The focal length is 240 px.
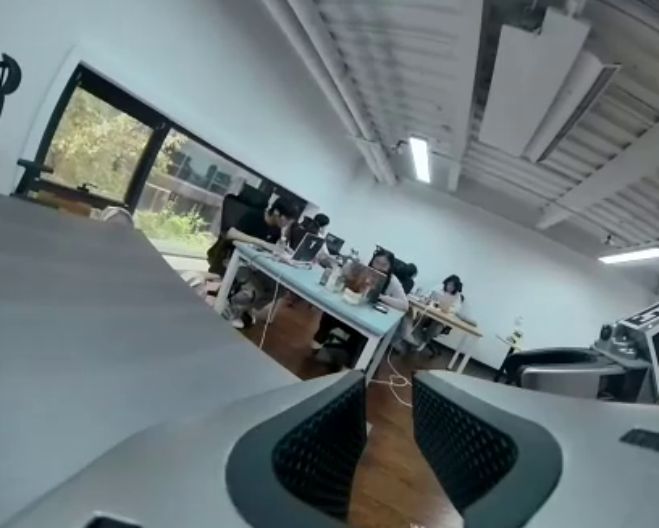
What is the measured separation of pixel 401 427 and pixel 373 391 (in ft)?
1.38

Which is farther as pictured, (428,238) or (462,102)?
(428,238)

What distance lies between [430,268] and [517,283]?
1586 millimetres

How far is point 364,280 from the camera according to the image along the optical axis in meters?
1.49

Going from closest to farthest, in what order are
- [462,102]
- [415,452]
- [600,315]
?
1. [415,452]
2. [462,102]
3. [600,315]

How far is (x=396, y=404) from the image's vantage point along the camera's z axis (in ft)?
6.19

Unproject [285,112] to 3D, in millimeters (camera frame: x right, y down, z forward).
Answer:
(-586, -1755, 2601)

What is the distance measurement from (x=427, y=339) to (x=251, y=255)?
2711mm

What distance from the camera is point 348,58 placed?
2.30m

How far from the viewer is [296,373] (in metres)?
1.84

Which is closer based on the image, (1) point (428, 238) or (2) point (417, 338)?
(2) point (417, 338)

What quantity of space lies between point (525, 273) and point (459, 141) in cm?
269.6

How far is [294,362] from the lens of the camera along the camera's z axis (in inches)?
78.46

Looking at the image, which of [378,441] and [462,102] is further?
[462,102]

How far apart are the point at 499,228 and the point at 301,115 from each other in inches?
145.14

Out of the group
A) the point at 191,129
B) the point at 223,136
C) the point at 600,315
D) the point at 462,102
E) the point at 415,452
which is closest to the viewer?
the point at 415,452

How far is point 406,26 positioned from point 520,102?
1.19 metres

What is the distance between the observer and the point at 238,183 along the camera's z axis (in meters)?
2.87

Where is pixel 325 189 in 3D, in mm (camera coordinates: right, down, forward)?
(-97, -1299, 4192)

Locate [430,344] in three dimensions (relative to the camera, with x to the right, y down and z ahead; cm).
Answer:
(153.5, 130.5, 351.4)

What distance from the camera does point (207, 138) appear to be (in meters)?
2.08

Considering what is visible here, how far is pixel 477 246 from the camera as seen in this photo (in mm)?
3692

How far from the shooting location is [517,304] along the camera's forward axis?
3333mm
